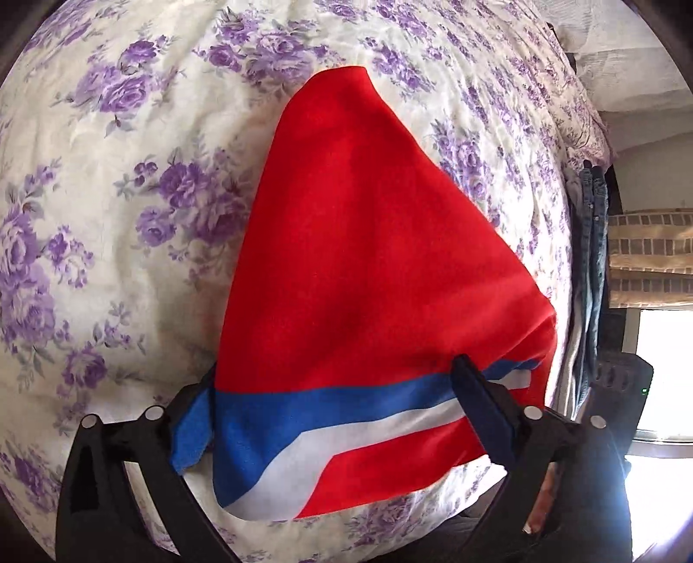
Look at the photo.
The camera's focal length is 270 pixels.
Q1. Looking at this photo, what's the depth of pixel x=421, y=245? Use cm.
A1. 10.4 cm.

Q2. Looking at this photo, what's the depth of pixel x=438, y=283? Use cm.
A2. 10.5 cm.

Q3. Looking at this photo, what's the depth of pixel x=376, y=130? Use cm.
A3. 10.3 cm.

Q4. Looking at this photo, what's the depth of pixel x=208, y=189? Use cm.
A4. 9.1 cm.

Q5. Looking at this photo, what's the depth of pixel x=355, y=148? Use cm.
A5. 10.0 cm.

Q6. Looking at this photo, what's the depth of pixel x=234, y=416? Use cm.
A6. 8.2 cm.

